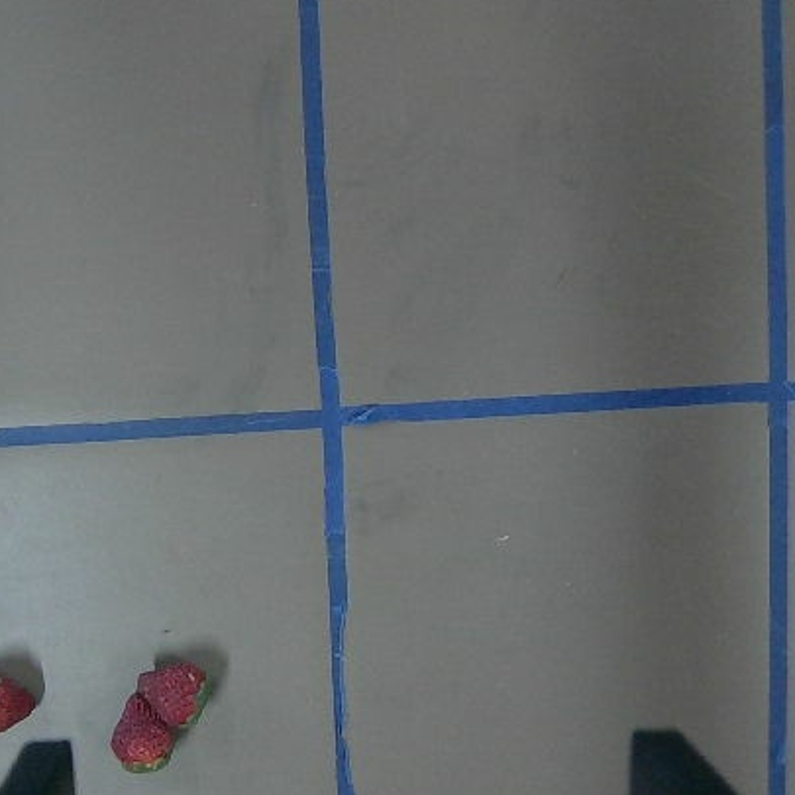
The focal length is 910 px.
Input: How far to go forward till I'm level with the strawberry at pixel <142, 741> (m)?
Output: about 0.290 m
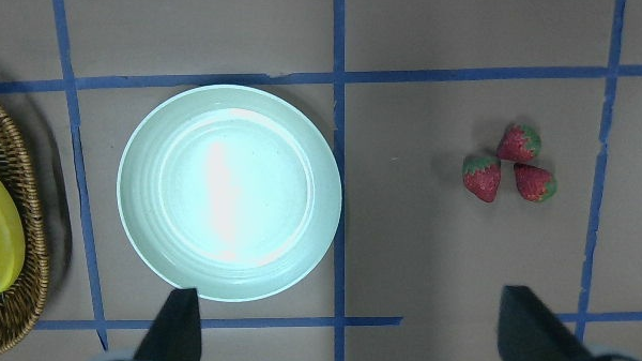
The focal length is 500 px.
Input: How far to go forward till I'm level with the strawberry at pixel <480, 170> (m)?
Output: about 0.281 m
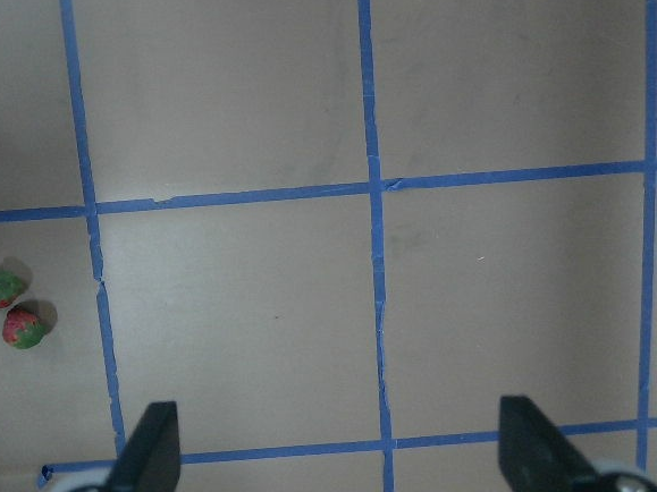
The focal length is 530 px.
Input: How far to go forward till I'm level with the strawberry at pixel <0, 287> (m)?
Output: about 0.272 m
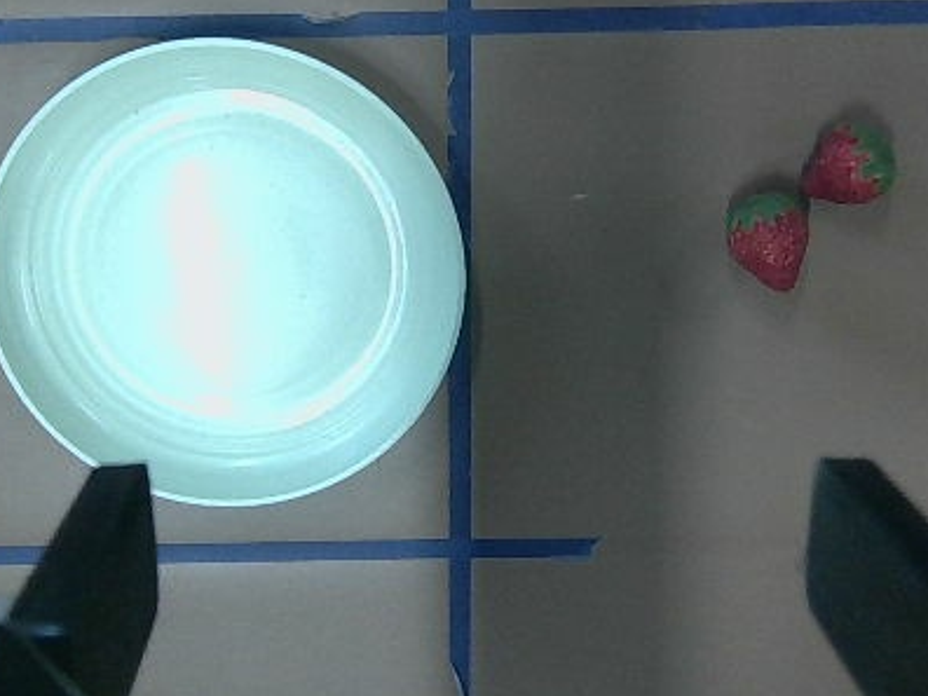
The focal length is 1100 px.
Input: How far to go forward till I'm level with the plate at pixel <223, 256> (m)?
Output: about 0.301 m
